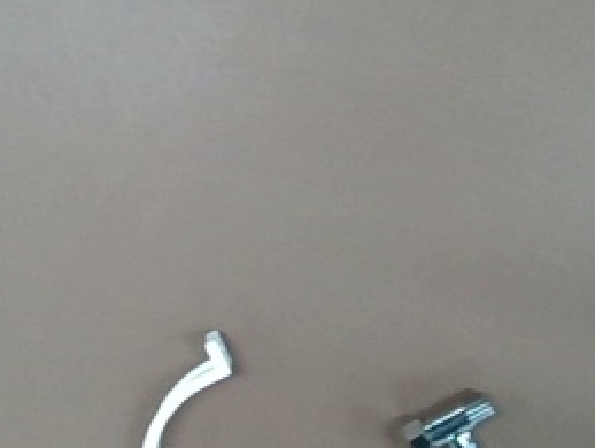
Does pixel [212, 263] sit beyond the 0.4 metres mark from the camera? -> Yes
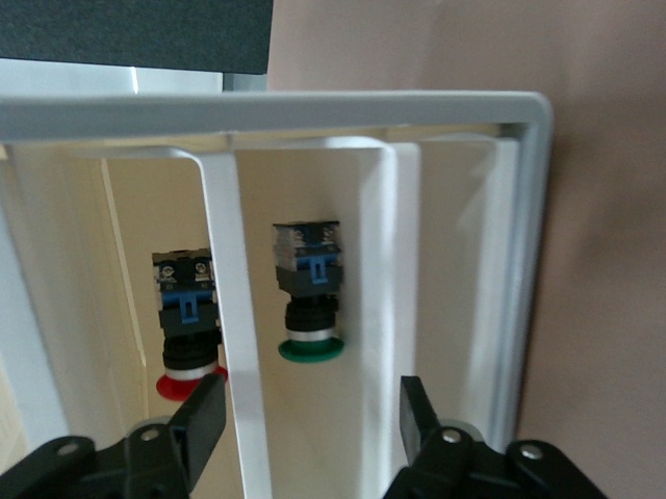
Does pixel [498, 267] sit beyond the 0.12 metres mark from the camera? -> Yes
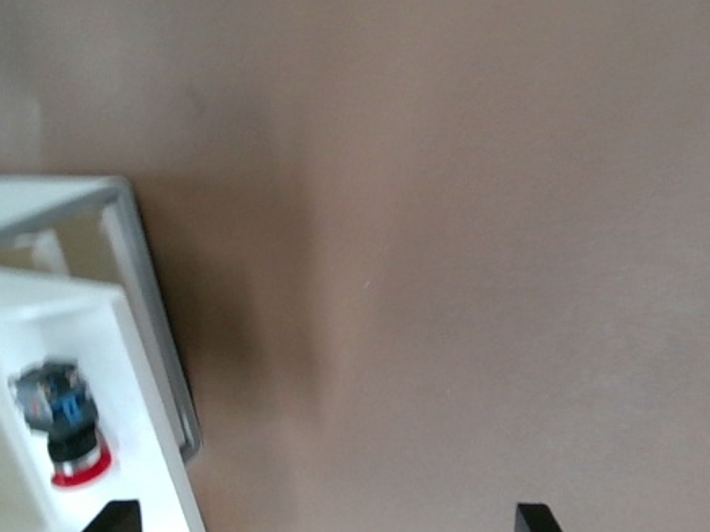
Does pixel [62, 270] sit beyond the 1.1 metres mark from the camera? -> No
